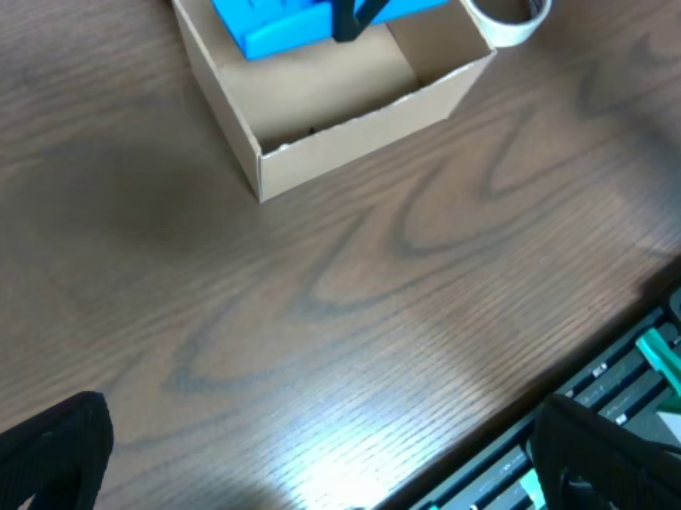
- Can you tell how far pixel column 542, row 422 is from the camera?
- It's 9.4 cm away.
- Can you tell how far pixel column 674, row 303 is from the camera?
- It's 39.6 cm away.
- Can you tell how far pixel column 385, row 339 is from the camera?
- It's 37.8 cm away.
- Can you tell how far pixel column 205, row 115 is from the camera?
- It's 39.6 cm away.
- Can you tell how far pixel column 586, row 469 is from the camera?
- It's 7.9 cm away.
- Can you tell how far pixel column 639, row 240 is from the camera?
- It's 43.0 cm away.
